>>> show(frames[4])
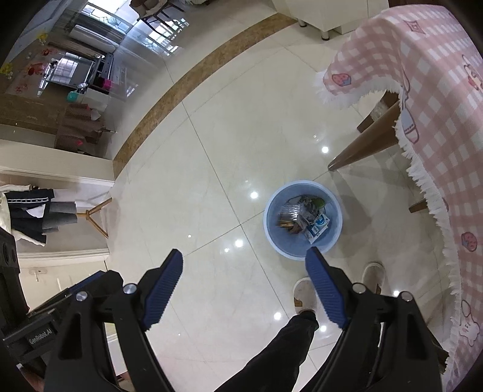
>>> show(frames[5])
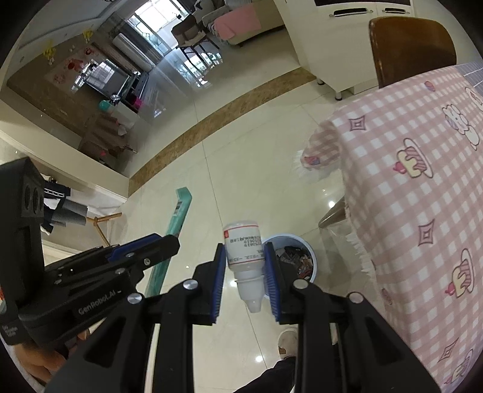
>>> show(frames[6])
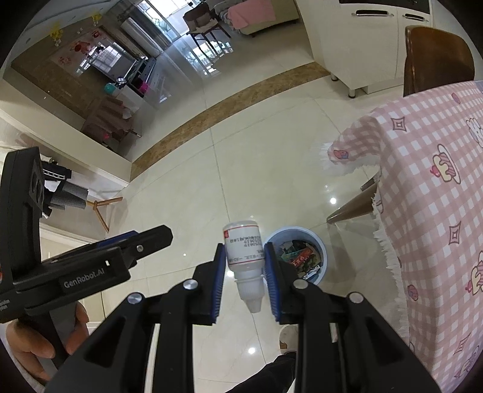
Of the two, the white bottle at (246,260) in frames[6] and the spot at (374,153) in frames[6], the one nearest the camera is the white bottle at (246,260) in frames[6].
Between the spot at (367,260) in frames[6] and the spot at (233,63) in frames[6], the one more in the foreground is the spot at (367,260) in frames[6].
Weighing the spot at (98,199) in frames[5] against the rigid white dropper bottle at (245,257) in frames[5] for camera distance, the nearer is the rigid white dropper bottle at (245,257) in frames[5].
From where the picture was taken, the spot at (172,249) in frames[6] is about 114.3 cm away.
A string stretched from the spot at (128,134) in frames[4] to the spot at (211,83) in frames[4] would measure 100.1 cm.
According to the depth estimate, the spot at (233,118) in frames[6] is 129.3 cm from the camera.
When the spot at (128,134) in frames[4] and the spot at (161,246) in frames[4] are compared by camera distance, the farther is the spot at (128,134) in frames[4].
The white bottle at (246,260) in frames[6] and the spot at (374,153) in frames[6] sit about 29.8 cm from each other.
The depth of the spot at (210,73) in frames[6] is 176.2 cm.
